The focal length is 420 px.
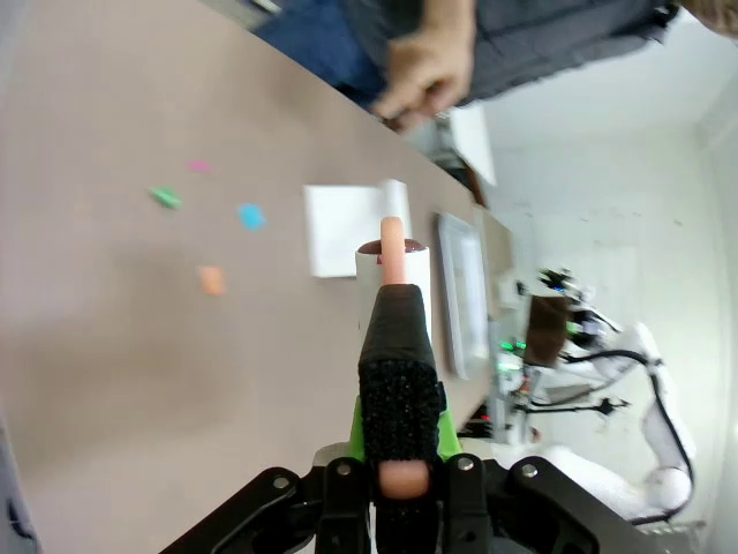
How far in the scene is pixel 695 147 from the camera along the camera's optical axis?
277.7 cm

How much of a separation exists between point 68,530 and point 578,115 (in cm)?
366.4

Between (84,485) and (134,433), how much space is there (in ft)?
0.176

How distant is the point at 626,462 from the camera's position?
3222 mm

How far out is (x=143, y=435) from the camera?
25.0cm

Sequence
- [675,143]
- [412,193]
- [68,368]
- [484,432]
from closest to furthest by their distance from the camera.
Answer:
1. [68,368]
2. [412,193]
3. [484,432]
4. [675,143]

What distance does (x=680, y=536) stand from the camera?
2.796 meters

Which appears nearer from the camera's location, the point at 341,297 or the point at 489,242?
the point at 341,297

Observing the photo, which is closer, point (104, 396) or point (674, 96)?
point (104, 396)

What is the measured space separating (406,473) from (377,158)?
0.598 m

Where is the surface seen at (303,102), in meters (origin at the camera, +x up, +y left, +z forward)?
(0.219, 0.079, 0.471)

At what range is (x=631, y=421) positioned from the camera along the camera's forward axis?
10.531 ft

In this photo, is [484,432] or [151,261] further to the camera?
[484,432]

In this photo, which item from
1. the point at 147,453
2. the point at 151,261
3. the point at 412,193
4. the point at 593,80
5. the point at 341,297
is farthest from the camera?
the point at 593,80

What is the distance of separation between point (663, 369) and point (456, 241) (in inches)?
26.02

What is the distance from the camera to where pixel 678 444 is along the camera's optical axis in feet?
2.588

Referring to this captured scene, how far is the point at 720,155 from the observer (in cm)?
237.5

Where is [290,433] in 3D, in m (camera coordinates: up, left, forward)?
(-0.148, 0.078, 0.392)

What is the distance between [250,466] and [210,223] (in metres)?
0.215

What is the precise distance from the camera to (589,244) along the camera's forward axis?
11.119ft

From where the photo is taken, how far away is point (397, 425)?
10.7 cm

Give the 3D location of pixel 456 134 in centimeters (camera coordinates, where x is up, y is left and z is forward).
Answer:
(45.5, -26.6, 121.0)

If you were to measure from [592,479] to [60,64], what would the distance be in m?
1.179
